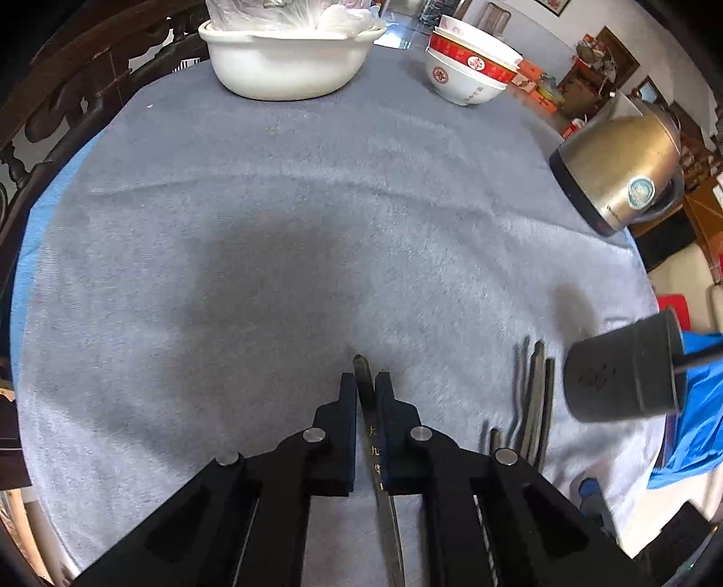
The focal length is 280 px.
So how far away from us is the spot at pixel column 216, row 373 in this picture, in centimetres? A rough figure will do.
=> 13 centimetres
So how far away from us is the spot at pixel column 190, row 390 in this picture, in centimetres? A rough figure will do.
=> 12 centimetres
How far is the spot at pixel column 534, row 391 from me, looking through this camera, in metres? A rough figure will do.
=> 0.15 metres
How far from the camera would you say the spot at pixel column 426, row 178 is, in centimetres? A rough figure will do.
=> 21 centimetres
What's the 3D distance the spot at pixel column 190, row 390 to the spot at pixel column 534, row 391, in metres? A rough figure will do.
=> 0.21 metres
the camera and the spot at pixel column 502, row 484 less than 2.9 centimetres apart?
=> no
